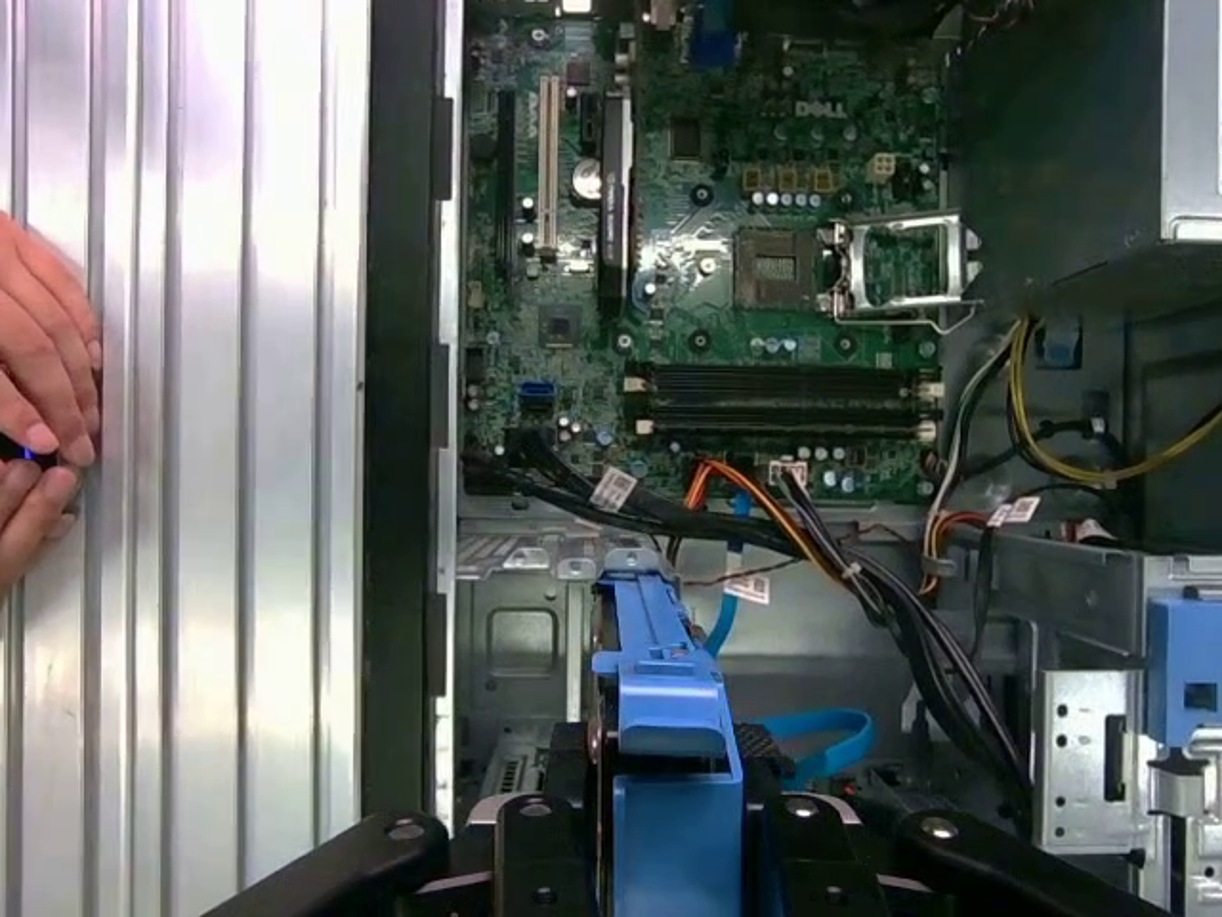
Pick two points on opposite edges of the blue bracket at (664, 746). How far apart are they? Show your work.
Physical size ≈ 1.9 cm
Edges: (619, 751), (733, 740)
Size in the image = √((733 − 619)² + (751 − 740)²) = 115 px
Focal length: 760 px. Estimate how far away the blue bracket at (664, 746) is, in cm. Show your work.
Distance = focal length × physical size / size in the image = 760 × 1.9 / 115 = 12.6 cm
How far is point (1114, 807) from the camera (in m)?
0.247
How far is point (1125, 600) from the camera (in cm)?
25.6
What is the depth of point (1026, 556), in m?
0.312
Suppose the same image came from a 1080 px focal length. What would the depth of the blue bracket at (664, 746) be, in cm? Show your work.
Distance = focal length × physical size / size in the image = 1080 × 1.9 / 115 = 17.8 cm
